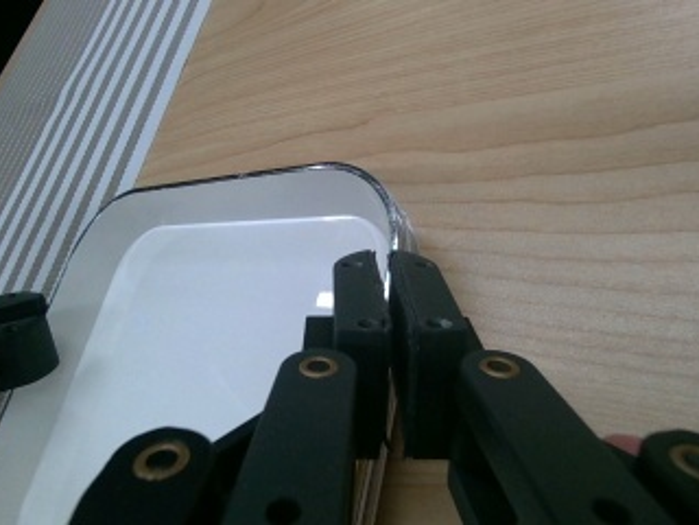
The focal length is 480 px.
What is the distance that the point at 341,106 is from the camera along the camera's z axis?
19.4cm

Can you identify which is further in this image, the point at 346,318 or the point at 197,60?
the point at 197,60

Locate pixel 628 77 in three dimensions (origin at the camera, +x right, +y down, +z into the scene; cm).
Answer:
(8.0, -5.3, 13.8)

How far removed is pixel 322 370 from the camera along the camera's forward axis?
72 millimetres

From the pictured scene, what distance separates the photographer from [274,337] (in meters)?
0.153

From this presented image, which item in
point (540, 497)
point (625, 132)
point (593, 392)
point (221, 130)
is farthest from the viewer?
point (221, 130)

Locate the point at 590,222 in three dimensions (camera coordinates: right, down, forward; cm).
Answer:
(6.4, -1.1, 12.7)

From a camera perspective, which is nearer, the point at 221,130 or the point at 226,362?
the point at 226,362

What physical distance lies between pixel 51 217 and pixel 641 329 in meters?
0.307

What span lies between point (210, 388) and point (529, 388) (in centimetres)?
12.2

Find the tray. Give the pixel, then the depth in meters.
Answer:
(208, 285), 0.180 meters

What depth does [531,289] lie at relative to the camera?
0.127 metres

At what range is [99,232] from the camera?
0.657 ft

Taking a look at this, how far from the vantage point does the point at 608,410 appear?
10.8cm

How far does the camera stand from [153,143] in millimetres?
259

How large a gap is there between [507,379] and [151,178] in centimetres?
22.7

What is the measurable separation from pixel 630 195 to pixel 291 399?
0.108 meters

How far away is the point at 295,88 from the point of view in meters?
0.214
